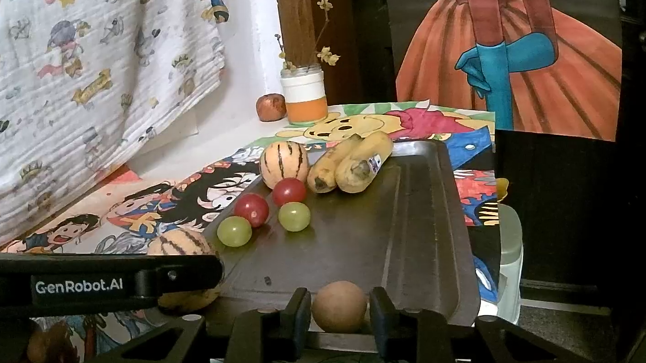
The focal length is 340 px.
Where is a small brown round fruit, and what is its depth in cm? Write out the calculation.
Position in the image: (340, 302)
Endpoints: (338, 332), (340, 280)
Apparent span = √((340 − 338)² + (332 − 280)²) = 52 px
True span ≈ 2.2 cm
Depth = focal length × true span / apparent span = 340 × 2.2 / 52 = 14.4 cm
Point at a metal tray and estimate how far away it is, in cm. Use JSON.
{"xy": [398, 237], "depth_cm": 23.9}
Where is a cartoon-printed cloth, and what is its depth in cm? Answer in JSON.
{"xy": [98, 7], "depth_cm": 32.1}
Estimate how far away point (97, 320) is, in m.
0.179
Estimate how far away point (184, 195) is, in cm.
37.5
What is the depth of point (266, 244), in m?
0.260
